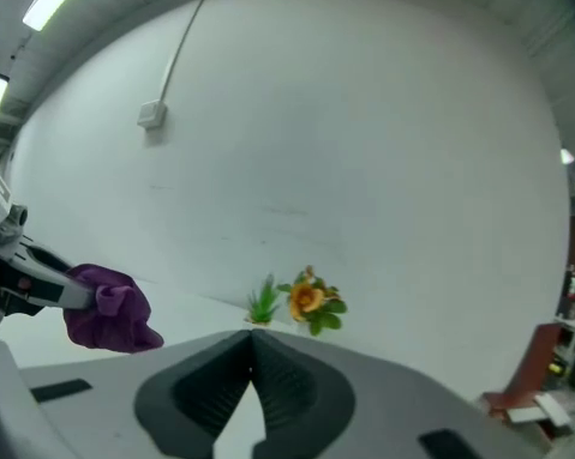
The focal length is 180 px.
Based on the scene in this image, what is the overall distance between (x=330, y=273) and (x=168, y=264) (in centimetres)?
46.6

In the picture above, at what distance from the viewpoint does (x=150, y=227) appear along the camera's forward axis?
47.2 cm

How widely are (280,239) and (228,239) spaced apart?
0.453ft

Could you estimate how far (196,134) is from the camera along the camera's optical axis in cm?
46.8

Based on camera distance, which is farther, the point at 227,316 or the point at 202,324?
the point at 227,316

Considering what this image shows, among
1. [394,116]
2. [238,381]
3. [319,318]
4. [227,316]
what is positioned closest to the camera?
[238,381]

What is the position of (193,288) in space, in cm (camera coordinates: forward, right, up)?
(46.0, -26.6, -17.1)

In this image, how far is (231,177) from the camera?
18.25 inches

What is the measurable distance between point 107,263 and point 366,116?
3.272ft

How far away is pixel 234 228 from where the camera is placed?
462 mm

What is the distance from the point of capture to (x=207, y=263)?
0.462 metres

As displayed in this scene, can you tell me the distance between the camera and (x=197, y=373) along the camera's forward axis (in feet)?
0.180

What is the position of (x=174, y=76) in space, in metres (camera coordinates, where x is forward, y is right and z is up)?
(0.471, -0.384, 0.580)

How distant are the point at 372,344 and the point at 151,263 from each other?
70.3 cm

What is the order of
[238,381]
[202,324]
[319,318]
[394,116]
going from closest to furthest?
[238,381], [319,318], [202,324], [394,116]

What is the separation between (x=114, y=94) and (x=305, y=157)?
3.051ft

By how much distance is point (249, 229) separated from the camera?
46.0 centimetres

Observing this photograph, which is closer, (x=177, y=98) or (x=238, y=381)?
(x=238, y=381)

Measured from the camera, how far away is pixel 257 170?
0.461 m

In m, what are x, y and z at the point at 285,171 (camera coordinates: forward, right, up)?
(0.458, -0.004, 0.148)

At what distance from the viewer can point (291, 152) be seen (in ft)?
1.499

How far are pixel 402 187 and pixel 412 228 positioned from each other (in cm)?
10.6
